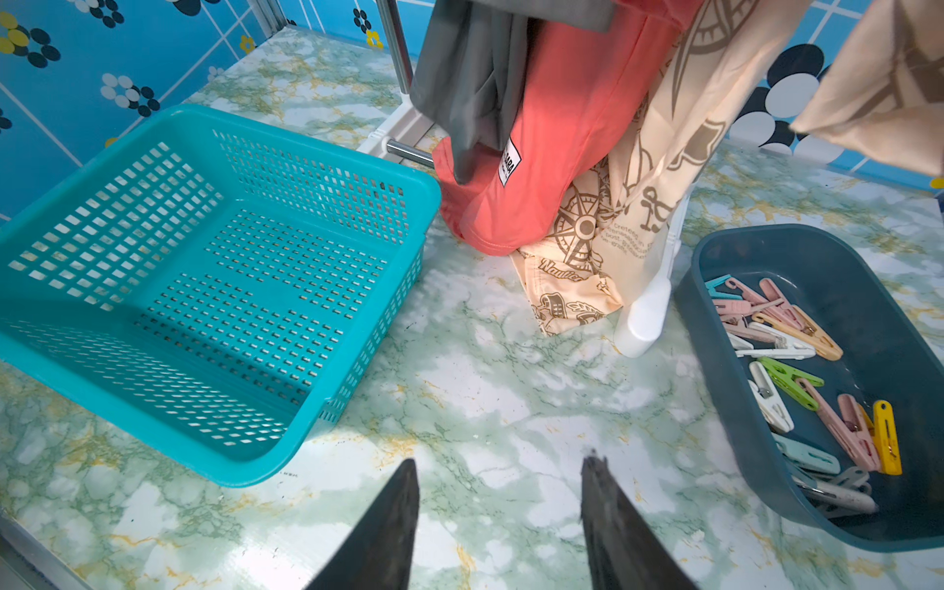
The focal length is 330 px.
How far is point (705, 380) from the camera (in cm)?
33.1
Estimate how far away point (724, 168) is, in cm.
48.3
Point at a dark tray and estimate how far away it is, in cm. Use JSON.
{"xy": [870, 314], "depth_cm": 30.9}
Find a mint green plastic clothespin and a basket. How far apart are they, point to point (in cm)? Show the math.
Mint green plastic clothespin: pixel (781, 373), depth ~ 31.6 cm
Basket: pixel (211, 269), depth ~ 38.6 cm
Offset in the image plane ~ 61.6 cm
Depth offset = 38.6 - 31.6 = 7.0 cm
Distance = sqrt(offset in the image plane**2 + depth offset**2) = sqrt(61.6**2 + 7.0**2) = 62.0 cm
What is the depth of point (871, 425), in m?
0.298
